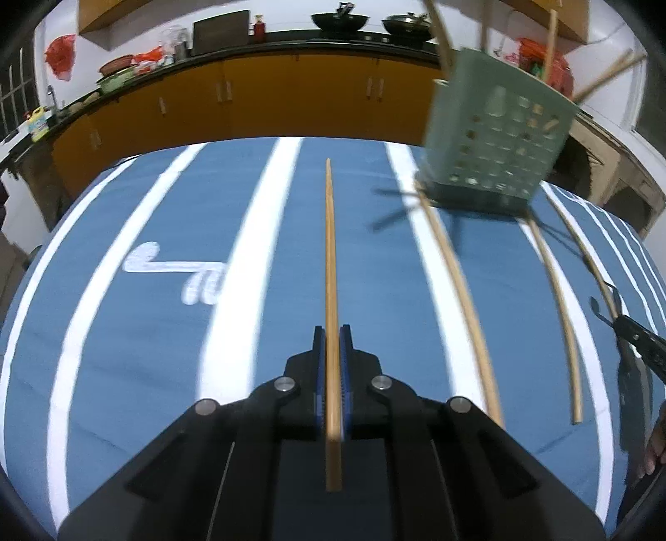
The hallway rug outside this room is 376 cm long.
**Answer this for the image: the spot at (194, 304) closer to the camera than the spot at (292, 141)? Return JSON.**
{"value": true}

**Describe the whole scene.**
A black gripper reaches over a table covered with a blue cloth with white stripes, with a thin wooden stick between its fingers. More sticks lie on the cloth and stand in a perforated basket. Behind the table is a kitchen counter with wooden cabinets and dark pans on top.

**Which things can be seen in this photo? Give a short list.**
Chopsticks, perforated basket, striped tablecloth, black gripper, cabinets, pans

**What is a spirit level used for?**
It is used to check whether a surface is perfectly horizontal or vertical.

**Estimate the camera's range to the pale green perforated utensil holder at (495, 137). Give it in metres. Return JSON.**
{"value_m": 0.155}

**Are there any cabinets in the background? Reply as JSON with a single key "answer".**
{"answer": "yes"}

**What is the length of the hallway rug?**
376 cm

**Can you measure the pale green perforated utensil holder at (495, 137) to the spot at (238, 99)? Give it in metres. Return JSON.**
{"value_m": 1.339}

